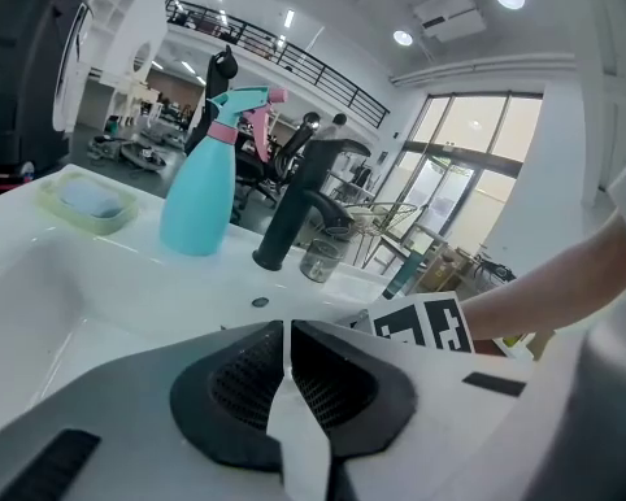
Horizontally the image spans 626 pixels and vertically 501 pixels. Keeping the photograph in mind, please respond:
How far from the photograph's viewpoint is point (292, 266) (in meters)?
0.304

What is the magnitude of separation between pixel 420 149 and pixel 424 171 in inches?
27.78

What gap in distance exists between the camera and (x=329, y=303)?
290mm

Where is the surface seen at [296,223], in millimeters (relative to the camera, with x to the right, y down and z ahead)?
(-20, -34, 248)

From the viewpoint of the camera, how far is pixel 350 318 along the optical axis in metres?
0.300

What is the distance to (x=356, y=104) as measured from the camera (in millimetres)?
5060

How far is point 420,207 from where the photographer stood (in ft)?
13.925

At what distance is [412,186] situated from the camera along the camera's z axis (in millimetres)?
4699

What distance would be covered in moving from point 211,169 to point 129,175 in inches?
63.57

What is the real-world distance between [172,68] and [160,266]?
7.380 meters

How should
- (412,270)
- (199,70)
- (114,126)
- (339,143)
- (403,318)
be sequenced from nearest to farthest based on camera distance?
(403,318) < (339,143) < (412,270) < (114,126) < (199,70)

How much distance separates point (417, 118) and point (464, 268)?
173.87 inches

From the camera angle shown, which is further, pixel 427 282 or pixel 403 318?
pixel 427 282

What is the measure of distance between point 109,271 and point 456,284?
12.118ft

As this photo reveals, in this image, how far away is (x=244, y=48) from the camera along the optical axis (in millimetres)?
3338

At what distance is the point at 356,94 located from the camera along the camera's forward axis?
479.6 centimetres

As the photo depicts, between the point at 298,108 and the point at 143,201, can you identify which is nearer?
the point at 143,201

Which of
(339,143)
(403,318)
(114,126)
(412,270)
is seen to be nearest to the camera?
(403,318)

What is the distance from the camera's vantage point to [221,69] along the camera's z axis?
2.786ft

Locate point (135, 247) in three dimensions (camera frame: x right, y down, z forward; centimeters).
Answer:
(-18.7, 0.2, 16.0)

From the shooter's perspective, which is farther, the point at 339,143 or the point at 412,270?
the point at 412,270

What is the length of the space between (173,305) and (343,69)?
696.4 centimetres

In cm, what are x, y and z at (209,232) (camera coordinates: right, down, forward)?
(-11.7, -1.8, 20.3)
